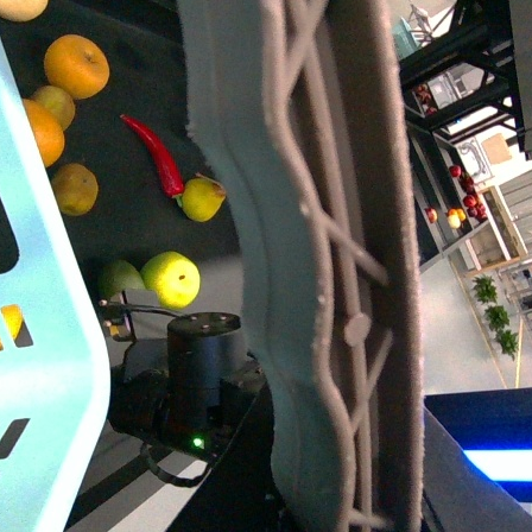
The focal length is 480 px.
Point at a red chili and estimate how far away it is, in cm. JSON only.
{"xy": [162, 164], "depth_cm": 73.7}
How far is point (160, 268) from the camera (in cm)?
61.1
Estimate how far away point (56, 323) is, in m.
0.227
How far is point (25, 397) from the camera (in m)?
0.226
